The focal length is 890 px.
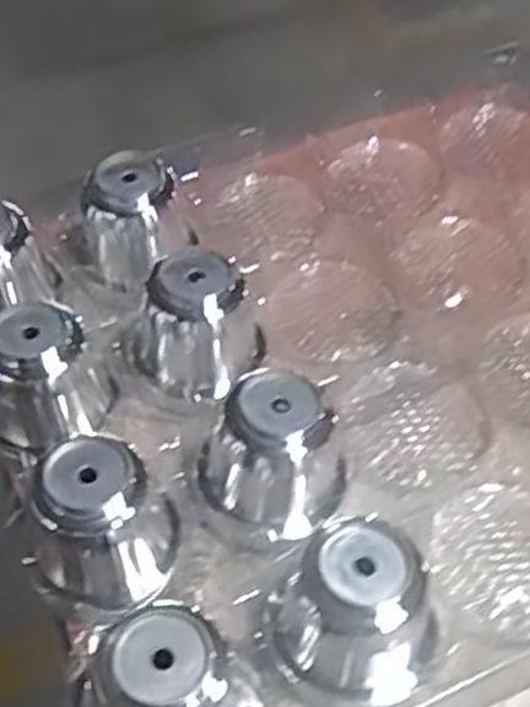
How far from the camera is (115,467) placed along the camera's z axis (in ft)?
1.509

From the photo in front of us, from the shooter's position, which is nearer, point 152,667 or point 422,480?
point 152,667

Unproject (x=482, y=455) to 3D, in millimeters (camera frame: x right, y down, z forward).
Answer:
(138, 65, 566)

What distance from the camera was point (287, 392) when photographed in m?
0.494

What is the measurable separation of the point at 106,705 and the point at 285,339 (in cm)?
28.7

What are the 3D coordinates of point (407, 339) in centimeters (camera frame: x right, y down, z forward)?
(9.9, -0.9, 62.8)

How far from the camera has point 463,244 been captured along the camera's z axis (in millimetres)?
690

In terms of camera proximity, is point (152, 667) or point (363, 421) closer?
point (152, 667)

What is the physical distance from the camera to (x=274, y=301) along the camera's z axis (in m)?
0.637

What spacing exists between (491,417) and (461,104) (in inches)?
13.51

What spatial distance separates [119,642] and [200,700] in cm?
4.6

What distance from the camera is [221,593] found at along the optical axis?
0.498 meters

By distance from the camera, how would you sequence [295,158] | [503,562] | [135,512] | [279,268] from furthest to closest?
[295,158]
[279,268]
[503,562]
[135,512]

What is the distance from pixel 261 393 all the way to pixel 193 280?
98mm

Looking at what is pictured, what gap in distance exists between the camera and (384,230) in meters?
0.694

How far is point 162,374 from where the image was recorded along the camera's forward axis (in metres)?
0.586

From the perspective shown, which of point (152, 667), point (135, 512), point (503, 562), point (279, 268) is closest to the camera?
point (152, 667)

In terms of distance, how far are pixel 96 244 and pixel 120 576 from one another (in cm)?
26.3

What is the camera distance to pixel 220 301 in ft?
1.798

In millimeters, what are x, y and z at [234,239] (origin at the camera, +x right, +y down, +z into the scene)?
(-22, -82, 661)

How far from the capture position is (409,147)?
0.783 meters

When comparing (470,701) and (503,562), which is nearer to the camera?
(470,701)

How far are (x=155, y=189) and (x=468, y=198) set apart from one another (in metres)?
0.256
